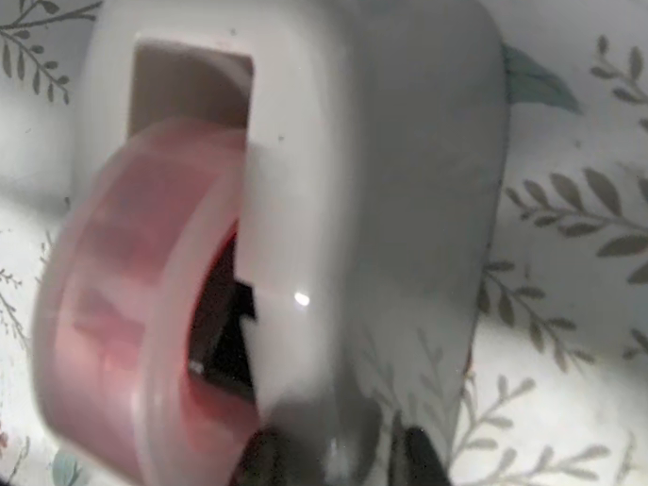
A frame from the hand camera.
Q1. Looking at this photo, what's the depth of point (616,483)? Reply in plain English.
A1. About 115 mm from the camera.

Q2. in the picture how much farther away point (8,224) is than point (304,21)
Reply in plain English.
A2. About 126 mm further away.

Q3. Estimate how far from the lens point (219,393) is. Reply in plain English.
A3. Looks like 93 mm.

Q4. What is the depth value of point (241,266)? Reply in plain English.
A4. Roughly 86 mm from the viewpoint.

